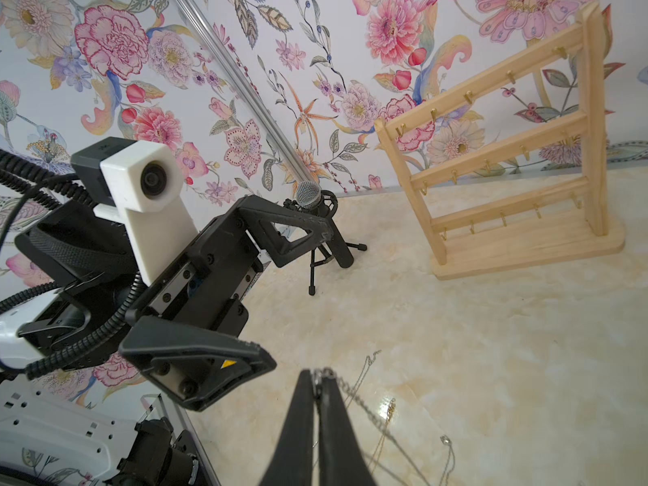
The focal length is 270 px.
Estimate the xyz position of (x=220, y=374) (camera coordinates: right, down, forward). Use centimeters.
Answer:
(-5.7, 6.7, 15.0)

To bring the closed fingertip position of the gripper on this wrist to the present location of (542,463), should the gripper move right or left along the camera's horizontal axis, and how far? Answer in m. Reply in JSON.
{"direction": "right", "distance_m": 0.223}

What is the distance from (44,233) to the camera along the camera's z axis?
0.167 metres

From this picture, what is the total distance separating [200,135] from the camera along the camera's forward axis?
2.558ft

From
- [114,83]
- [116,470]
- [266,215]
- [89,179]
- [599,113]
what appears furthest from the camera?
[114,83]

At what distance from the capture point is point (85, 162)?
0.131m

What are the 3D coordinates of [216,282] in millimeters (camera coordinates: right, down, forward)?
(-77, 26, 192)

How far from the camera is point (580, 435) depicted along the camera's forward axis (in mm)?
287

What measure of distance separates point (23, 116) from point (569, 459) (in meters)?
1.023

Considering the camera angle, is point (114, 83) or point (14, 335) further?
point (114, 83)

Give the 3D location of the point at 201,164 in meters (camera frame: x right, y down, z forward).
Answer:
(-0.364, -0.218, 0.789)

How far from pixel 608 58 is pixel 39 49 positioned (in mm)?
1043

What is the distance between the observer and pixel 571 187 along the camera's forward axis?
14.28 inches

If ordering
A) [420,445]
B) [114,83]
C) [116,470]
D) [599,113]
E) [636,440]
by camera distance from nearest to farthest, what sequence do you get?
[636,440] < [599,113] < [420,445] < [116,470] < [114,83]

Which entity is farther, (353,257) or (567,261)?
(353,257)

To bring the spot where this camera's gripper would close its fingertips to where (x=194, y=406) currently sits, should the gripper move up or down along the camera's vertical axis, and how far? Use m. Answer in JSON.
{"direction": "down", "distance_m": 0.038}

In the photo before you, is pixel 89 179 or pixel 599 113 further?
pixel 599 113

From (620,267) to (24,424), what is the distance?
2.540 feet

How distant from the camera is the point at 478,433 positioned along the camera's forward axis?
0.331 meters

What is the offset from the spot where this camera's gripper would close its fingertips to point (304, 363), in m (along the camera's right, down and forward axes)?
(-0.037, 0.174, 0.448)

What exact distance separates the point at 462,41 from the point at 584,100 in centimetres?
24.3

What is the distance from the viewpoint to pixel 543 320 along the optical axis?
0.368m

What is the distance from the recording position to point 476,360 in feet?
1.251

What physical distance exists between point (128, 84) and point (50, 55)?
14.4cm

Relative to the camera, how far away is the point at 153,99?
696 millimetres

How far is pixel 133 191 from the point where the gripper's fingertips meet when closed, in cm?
12.3

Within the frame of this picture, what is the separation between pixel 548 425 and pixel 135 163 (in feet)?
1.425
